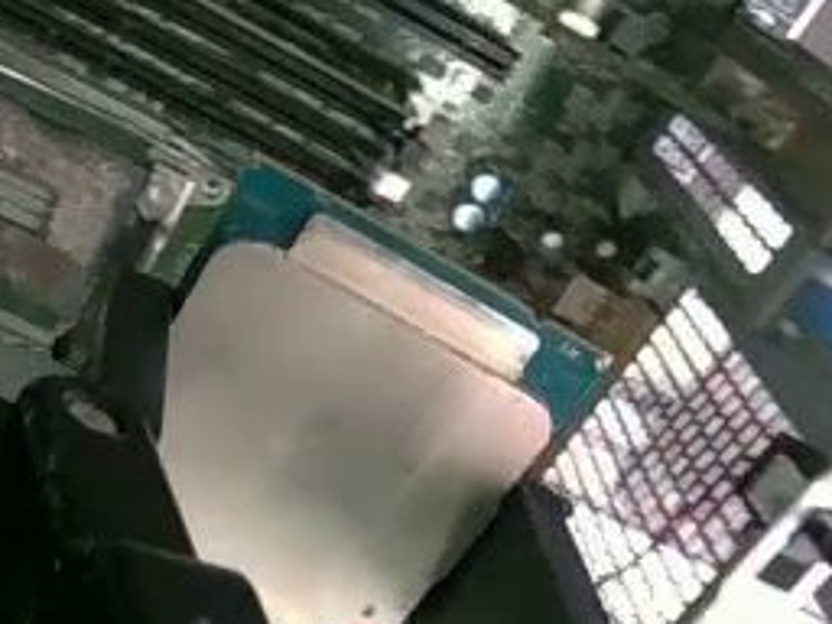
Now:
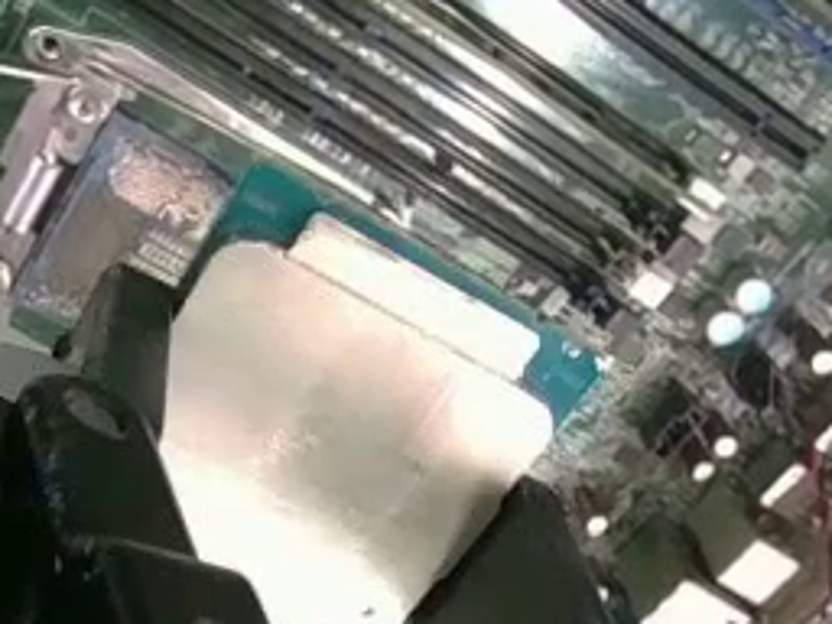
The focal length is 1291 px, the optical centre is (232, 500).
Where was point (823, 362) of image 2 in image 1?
[551, 240]
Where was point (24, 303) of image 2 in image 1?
out of view
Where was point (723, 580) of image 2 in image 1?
hidden
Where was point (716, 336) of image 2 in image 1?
[462, 224]
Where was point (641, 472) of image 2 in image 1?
hidden
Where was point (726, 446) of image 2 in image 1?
hidden
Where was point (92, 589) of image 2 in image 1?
on the gripper
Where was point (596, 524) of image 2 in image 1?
hidden
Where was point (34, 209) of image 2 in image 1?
out of view
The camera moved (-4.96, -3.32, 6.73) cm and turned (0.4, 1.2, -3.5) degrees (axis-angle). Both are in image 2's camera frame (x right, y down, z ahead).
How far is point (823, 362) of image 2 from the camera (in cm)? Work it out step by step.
Match in image 1: (551, 240)
Lens distortion: small
With the camera's turn undone = (551, 240) rotated by (-0.4, -1.2, 3.5) degrees = (537, 270)
Shift in x = 537 - 823 = -286 px
Pixels from centre = 537 - 232 = 305 px
Depth = (focal length * move right - pixels from centre * move ahead) / shift = (1291 * (-4.96) - 305 * 6.73) / (-286) = (-6403.36 - 2052.65) / (-286) = -8456.01 / (-286) = 29.6 cm
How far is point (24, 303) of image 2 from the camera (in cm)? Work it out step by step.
Match in image 1: out of view, so can't triangulate
Depth by eye: about 29.7 cm
